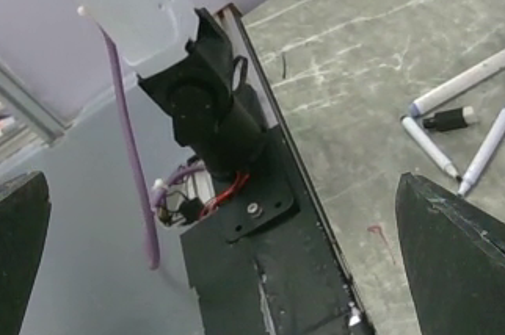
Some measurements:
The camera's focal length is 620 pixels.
tool tip to the white pen near (499, 61): 41.6 centimeters
